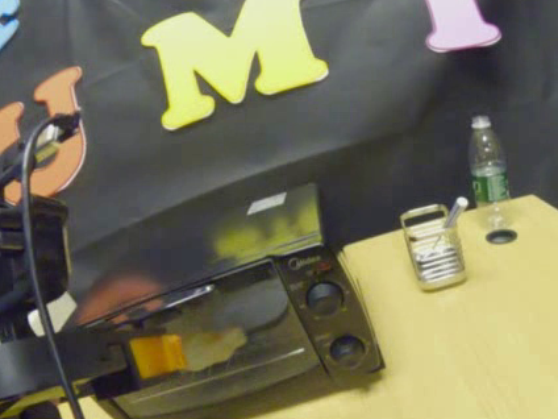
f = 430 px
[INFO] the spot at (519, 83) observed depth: 80 centimetres
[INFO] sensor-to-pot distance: pot not visible
